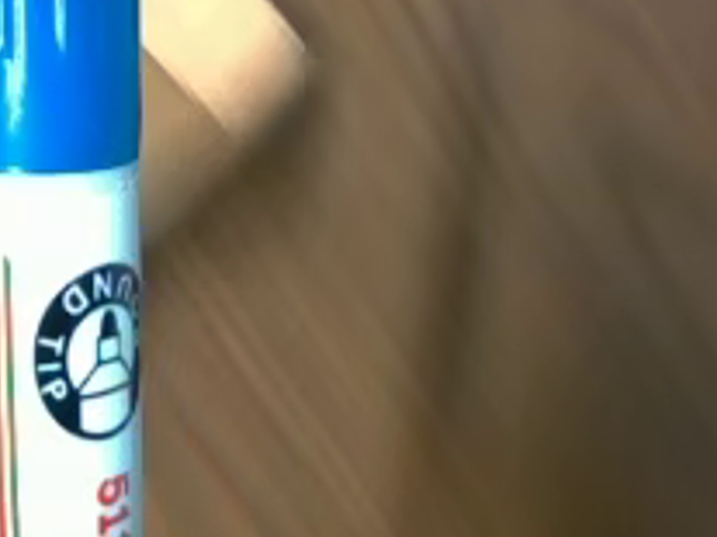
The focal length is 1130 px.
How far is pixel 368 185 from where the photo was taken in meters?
0.408

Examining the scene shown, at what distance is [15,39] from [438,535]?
34.1 centimetres

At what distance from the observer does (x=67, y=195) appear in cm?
7.4

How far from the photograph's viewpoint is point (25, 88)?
0.072 meters

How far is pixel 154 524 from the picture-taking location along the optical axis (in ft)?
1.159

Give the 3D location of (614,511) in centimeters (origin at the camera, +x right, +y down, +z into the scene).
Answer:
(8.4, 8.3, 42.2)

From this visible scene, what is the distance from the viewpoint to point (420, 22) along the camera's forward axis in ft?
1.412

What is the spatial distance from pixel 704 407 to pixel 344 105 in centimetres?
16.8

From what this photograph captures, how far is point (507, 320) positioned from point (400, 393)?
50 millimetres

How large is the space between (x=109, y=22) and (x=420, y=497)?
0.334 metres

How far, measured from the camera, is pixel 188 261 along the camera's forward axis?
0.375 metres

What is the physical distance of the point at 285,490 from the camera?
1.225 ft

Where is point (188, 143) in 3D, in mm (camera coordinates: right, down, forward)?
(-58, -43, 383)

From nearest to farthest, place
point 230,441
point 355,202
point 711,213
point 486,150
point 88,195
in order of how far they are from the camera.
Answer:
point 88,195 < point 230,441 < point 355,202 < point 486,150 < point 711,213

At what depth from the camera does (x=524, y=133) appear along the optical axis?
439mm

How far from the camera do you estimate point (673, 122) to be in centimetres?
46.7

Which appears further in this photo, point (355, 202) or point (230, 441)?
point (355, 202)

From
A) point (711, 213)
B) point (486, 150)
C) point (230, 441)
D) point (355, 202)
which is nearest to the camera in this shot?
point (230, 441)

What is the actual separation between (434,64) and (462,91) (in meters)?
0.014

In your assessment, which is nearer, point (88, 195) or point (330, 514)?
point (88, 195)

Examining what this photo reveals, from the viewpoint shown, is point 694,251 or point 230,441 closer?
point 230,441

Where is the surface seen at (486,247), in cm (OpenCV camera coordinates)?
(4.3, -0.8, 42.2)
